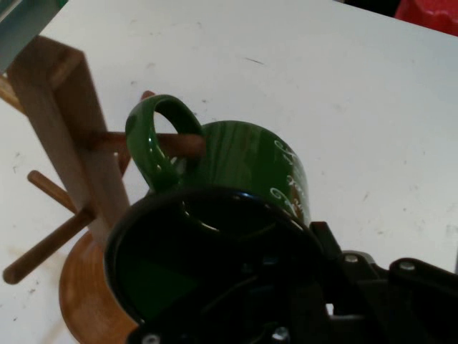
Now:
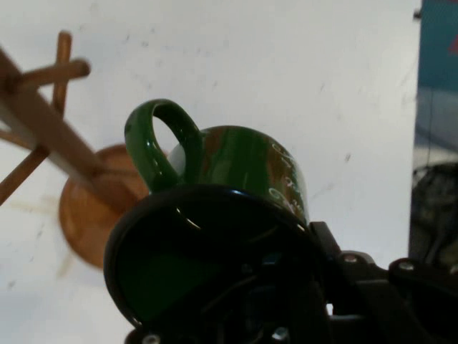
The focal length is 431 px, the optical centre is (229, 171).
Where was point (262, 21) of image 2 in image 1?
[314, 120]
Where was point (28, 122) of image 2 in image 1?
[91, 182]
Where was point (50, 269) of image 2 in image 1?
[34, 335]
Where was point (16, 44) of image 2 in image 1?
hidden
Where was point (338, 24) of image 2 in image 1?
[389, 140]
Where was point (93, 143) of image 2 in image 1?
hidden
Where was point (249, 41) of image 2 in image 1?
[297, 136]
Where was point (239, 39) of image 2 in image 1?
[288, 132]
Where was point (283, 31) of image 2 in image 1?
[333, 134]
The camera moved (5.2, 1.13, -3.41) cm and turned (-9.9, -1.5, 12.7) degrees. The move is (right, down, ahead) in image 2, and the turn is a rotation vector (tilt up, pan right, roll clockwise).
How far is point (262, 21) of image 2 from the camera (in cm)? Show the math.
Match in image 1: (314, 120)
Lens distortion: small
Without the rotation = (314, 120) rotated by (9.9, 1.5, -12.7) degrees = (307, 22)
Shift in x = 307 - 262 = 45 px
Pixels from centre = 307 - 229 = 78 px
Depth = (focal length · move right - pixels from centre · move ahead) / shift = (431 · 5.2 - 78 · (-3.41)) / 45 = (2241.2 - (-265.98)) / 45 = 2507.18 / 45 = 55.7 cm
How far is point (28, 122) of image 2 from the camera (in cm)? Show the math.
Match in image 1: (91, 182)
Lens distortion: small
Without the rotation = (91, 182) rotated by (9.9, 1.5, -12.7) degrees = (100, 137)
Shift in x = 100 - 28 = 72 px
Pixels from centre = 100 - 229 = -129 px
Depth = (focal length · move right - pixels from centre · move ahead) / shift = (431 · 5.2 - (-129) · (-3.41)) / 72 = (2241.2 - 439.89) / 72 = 1801.31 / 72 = 25.0 cm
